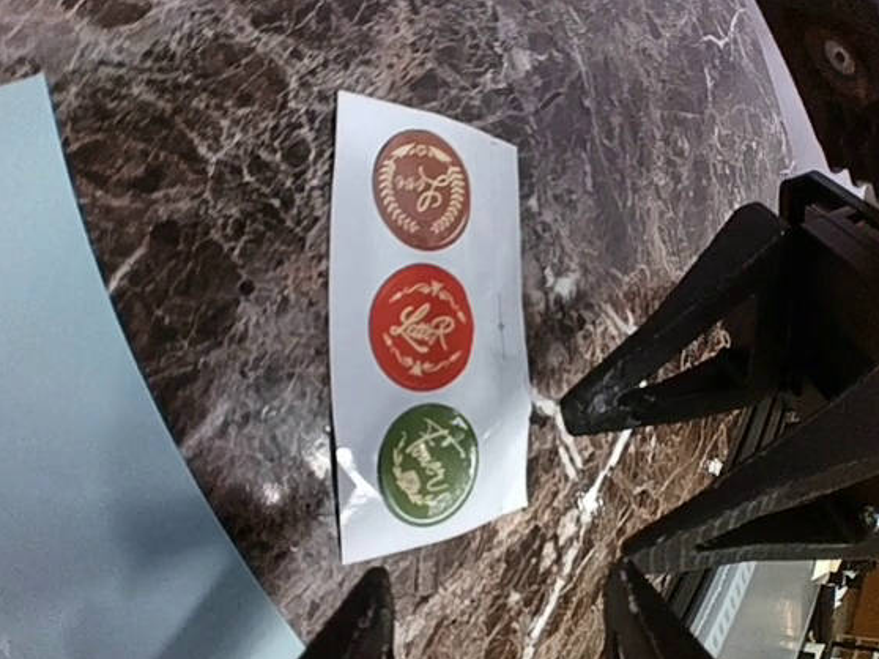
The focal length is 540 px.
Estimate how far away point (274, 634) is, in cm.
9.9
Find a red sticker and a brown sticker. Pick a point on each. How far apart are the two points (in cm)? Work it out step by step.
Red sticker: pixel (419, 314), depth ≈ 13.8 cm
Brown sticker: pixel (419, 177), depth ≈ 13.9 cm
Difference in the image plane ≈ 3.6 cm
Depth difference = 13.9 - 13.8 = 0.1 cm
Distance = sqrt(difference in the image plane^2 + depth difference^2) = sqrt(3.6^2 + 0.1^2) = 3.6 cm
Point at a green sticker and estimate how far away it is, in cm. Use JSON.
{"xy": [430, 445], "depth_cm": 13.8}
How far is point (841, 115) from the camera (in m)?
0.087
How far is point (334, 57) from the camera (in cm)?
12.2
